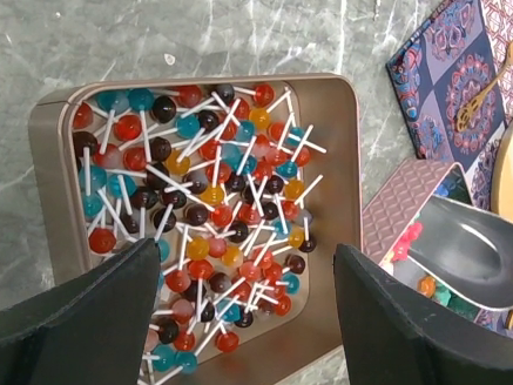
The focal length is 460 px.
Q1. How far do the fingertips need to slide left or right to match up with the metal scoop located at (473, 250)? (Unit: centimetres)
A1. right 20.7

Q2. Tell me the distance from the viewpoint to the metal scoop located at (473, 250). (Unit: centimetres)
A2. 44.6

